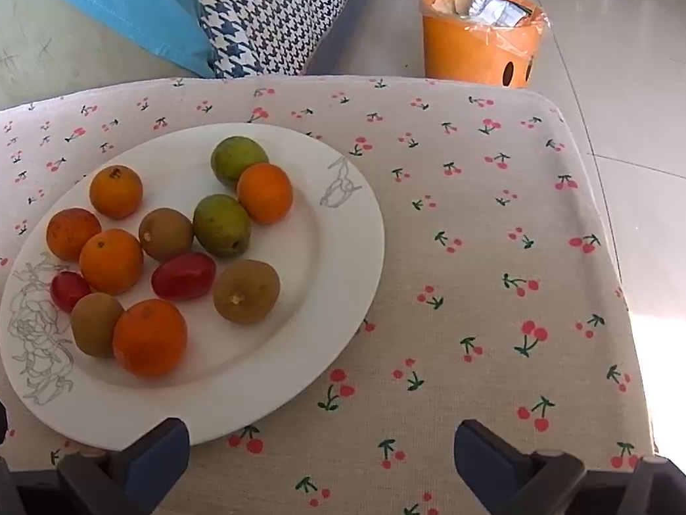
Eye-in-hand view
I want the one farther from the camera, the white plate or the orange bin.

Given the white plate and the orange bin, the farther one from the lens is the orange bin.

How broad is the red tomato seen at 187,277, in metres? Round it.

In reality, the red tomato seen at 187,277 is 0.02 m wide.

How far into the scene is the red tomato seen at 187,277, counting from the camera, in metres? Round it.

The distance between the lens and the red tomato seen at 187,277 is 0.22 m.

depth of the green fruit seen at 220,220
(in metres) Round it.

As far as I can tell, the green fruit seen at 220,220 is 0.22 m from the camera.

